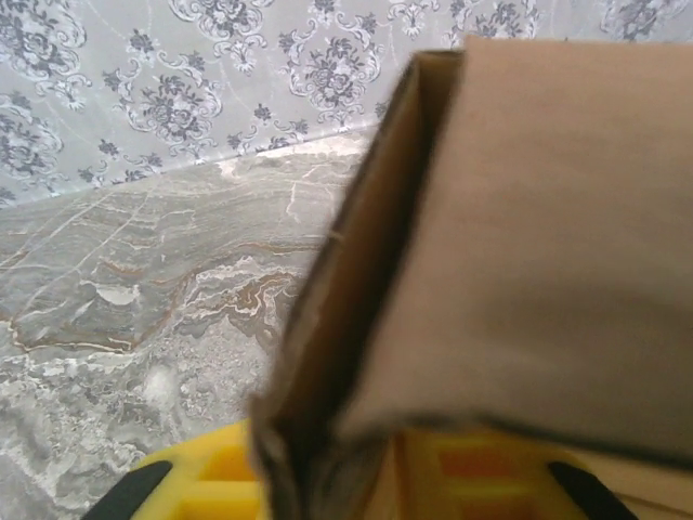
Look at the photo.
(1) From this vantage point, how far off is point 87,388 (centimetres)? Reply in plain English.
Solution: Maybe 20.8 cm.
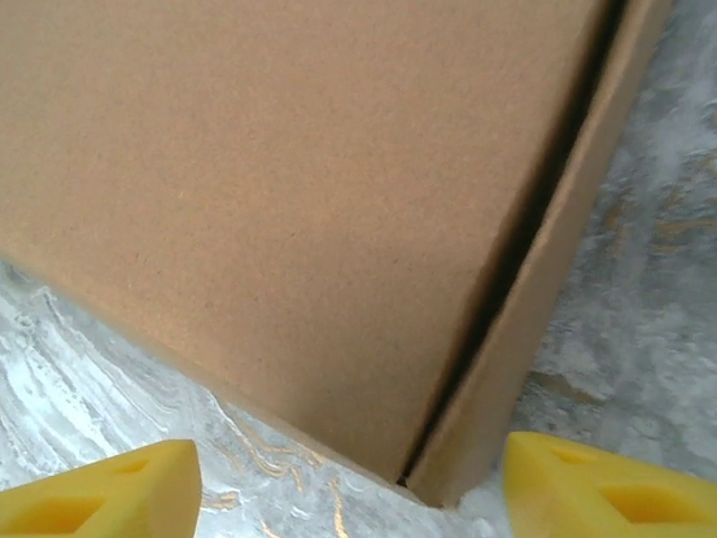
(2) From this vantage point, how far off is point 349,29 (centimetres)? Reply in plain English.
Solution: Maybe 13.1 cm.
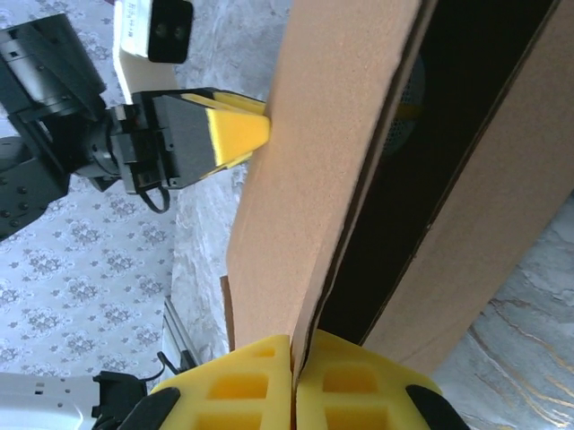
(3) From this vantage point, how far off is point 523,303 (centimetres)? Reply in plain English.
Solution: Maybe 13.5 cm.
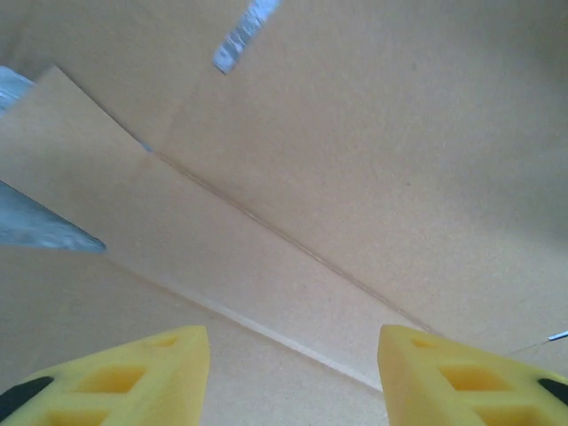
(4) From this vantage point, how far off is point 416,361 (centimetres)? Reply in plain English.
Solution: Maybe 6.9 cm.
